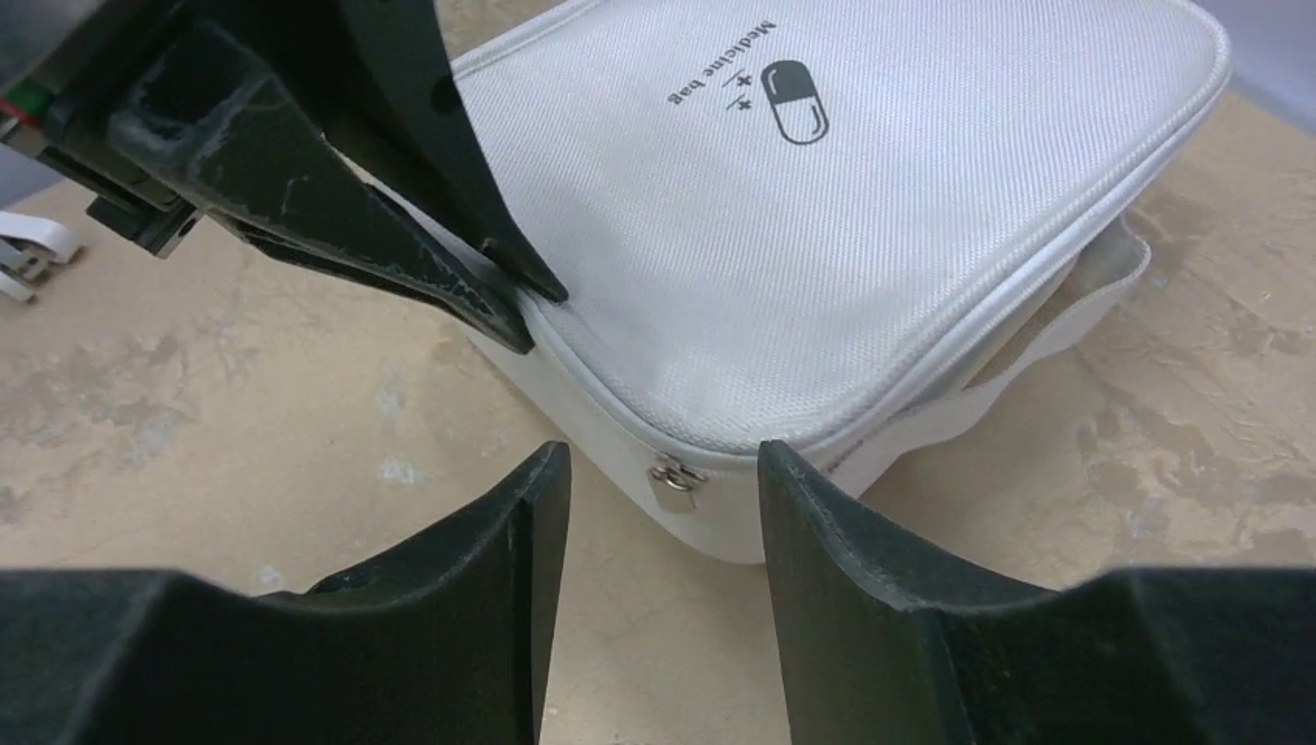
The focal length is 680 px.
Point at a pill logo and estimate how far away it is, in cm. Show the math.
Location: (787, 78)
Edges: (772, 110), (819, 93)
Span in the image = √((819 − 772)² + (110 − 93)²) = 50 px
True span ≈ 1.8 cm
Depth = focal length × true span / span in the image = 680 × 1.8 / 50 = 24.5 cm
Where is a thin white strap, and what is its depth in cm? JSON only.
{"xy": [916, 426], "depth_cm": 19.9}
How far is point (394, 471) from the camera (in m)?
0.301
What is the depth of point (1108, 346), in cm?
28.7
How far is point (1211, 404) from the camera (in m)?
0.270
